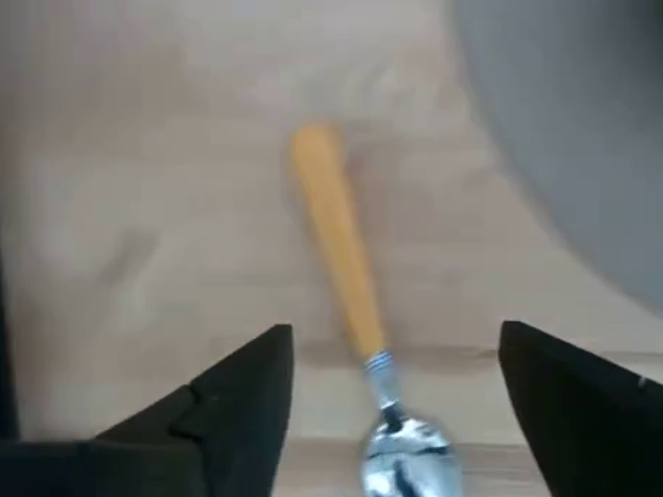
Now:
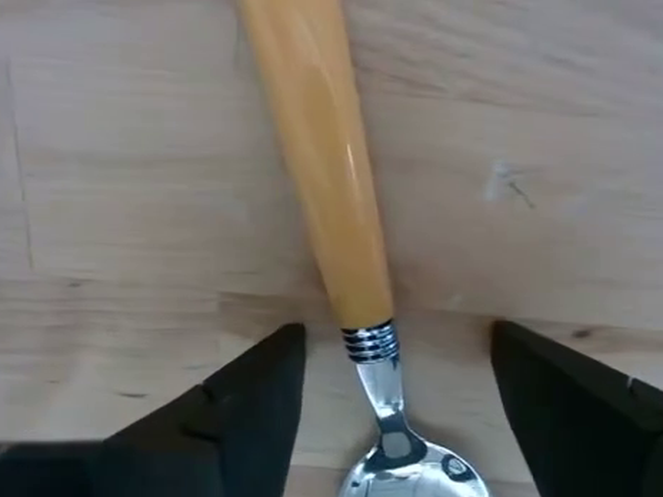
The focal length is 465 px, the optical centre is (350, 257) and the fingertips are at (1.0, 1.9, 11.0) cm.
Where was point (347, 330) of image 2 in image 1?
[363, 356]
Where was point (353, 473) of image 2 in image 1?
[369, 443]
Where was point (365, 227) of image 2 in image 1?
[367, 294]
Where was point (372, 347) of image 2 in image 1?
[377, 364]
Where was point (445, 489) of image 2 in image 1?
[419, 443]
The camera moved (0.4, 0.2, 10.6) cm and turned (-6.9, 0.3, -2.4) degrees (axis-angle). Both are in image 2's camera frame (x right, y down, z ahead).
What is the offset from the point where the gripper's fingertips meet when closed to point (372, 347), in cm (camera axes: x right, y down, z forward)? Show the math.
Match in image 1: (377, 364)
Lens distortion: small
Without the rotation = (377, 364) rotated by (6.9, -0.3, 2.4) degrees = (371, 307)
Shift in y = 307 - 347 = -40 px
Pixels from centre = 307 - 257 = 50 px
Depth = (focal length * move down - pixels from centre * move ahead) / shift = (465 * 0.2 - 50 * 10.6) / (-40) = (93 - 530) / (-40) = -437 / (-40) = 10.9 cm
Right of the camera = (x - centre x) * depth / focal length = (372 - 350) * 10.9 / 465 = 0.5 cm
Down from the camera = (y - centre y) * depth / focal length = (347 - 257) * 10.9 / 465 = 2.1 cm
Offset = (right, down, depth) - fingertips = (0.5, 2.1, 10.9) - (1.0, 1.9, 11.0) = (-0.5, 0.2, -0.1) cm
Would closing now pinch that exact spot? yes
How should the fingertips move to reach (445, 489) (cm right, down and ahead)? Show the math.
Match in image 1: (419, 443)
Lens distortion: small
Without the rotation = (419, 443) rotated by (6.9, -0.3, 2.4) degrees = (407, 383)
Shift in y = 383 - 489 = -106 px
Pixels from centre = 383 - 257 = 126 px
Depth = (focal length * move down - pixels from centre * move ahead) / shift = (465 * 0.2 - 126 * 10.6) / (-106) = (93 - 1335.6) / (-106) = -1242.6 / (-106) = 11.7 cm
Right of the camera = (x - centre x) * depth / focal length = (445 - 350) * 11.7 / 465 = 2.4 cm
Down from the camera = (y - centre y) * depth / focal length = (489 - 257) * 11.7 / 465 = 5.8 cm
Offset = (right, down, depth) - fingertips = (2.4, 5.8, 11.7) - (1.0, 1.9, 11.0) = (1.4, 3.9, 0.7) cm
Would closing now pinch that exact spot? no
